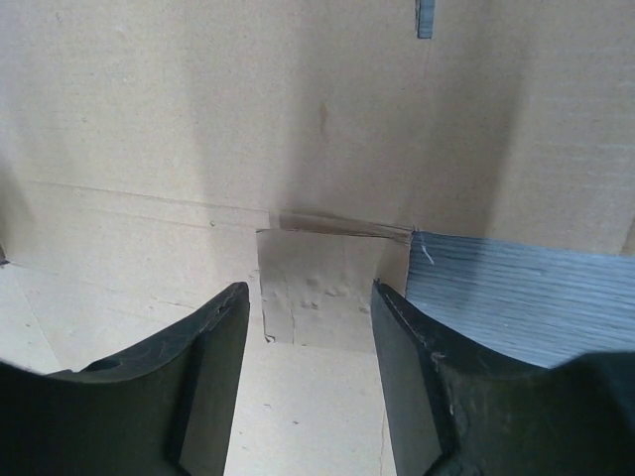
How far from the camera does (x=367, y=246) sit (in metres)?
0.143

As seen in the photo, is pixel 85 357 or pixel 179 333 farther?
pixel 85 357

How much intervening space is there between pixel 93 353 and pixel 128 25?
221 millimetres

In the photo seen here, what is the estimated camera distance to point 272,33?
125 millimetres

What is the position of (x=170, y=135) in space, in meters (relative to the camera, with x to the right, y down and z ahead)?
(-0.058, -0.044, 0.159)

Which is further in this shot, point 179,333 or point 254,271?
point 254,271

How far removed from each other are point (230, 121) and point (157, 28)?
42 mm

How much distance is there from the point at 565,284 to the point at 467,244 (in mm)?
33

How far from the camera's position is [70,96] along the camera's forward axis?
0.560 feet

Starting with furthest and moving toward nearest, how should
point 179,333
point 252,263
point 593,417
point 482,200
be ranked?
point 252,263, point 482,200, point 179,333, point 593,417

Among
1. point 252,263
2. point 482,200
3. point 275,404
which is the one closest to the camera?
point 482,200

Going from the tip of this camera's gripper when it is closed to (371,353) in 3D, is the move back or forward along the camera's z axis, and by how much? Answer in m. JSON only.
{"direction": "forward", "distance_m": 0.020}

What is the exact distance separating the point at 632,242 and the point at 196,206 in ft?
0.515

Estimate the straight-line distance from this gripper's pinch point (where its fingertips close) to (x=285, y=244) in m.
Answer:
0.020

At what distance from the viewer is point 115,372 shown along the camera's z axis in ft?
0.217

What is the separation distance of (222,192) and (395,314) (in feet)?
0.298

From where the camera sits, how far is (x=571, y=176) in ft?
0.365

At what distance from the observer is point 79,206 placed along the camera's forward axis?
20.3 cm

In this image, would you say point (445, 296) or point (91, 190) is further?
point (91, 190)

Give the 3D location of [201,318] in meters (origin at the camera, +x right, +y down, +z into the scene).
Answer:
(-0.030, 0.021, 0.106)

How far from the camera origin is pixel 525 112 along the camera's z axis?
0.356 feet

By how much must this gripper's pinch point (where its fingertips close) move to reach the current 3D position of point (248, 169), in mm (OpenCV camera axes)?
(-23, -46, 3)

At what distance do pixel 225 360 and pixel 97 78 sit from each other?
13.0cm

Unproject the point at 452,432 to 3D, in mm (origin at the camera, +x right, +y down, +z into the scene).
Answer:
(23, 31, 63)

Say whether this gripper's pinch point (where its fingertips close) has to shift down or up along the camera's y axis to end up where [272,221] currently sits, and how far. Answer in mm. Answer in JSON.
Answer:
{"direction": "up", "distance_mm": 26}

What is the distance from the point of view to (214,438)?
9.9cm

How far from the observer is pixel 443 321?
15.0 centimetres
